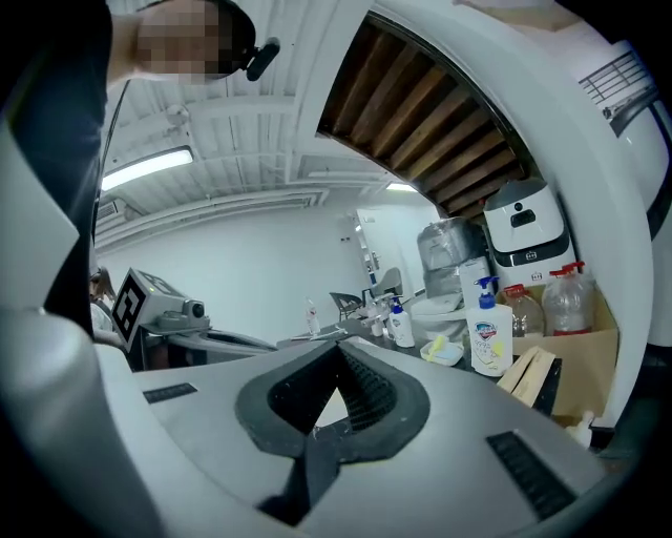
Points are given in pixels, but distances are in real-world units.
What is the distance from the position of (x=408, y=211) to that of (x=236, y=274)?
3.875 meters

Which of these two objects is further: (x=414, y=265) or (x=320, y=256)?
(x=414, y=265)

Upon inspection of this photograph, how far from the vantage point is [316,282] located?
8.298 ft

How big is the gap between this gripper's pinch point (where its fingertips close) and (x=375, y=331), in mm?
588

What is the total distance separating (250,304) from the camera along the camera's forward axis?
2.117m

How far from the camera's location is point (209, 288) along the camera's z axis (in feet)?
6.384

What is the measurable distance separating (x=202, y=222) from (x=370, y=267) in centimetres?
296.6

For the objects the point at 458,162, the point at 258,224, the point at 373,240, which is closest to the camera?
the point at 458,162

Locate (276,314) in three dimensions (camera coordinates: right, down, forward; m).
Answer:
(-0.898, 0.748, 2.213)

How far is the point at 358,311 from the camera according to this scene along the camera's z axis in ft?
5.409

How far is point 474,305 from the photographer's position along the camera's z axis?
0.788 metres

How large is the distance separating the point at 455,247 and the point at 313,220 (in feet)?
7.251

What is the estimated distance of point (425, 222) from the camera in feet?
12.432

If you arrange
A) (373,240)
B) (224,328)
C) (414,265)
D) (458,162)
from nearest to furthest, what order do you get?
(458,162) < (224,328) < (373,240) < (414,265)

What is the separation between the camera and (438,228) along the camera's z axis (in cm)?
130.7

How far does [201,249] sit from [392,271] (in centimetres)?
272.6

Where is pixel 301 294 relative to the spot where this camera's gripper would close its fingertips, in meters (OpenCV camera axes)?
(-0.540, 0.418, 2.298)

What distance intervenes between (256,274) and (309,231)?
1.112m

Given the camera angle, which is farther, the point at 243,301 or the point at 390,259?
the point at 390,259

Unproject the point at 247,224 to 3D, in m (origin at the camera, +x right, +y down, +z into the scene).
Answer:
(-1.447, -0.647, 2.315)

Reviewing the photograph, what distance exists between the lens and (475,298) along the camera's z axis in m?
0.782

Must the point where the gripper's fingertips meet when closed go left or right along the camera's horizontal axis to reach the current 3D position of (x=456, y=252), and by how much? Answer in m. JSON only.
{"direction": "right", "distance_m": 1.065}

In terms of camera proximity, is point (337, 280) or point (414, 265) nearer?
point (337, 280)

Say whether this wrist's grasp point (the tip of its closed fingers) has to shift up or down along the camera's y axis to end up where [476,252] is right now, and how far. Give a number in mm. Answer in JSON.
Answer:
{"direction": "up", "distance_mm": 161}

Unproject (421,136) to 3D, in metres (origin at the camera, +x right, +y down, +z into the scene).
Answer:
(0.859, -1.306, 1.232)

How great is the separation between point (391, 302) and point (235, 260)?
2.384 m

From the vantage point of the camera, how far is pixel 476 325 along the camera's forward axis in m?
0.237
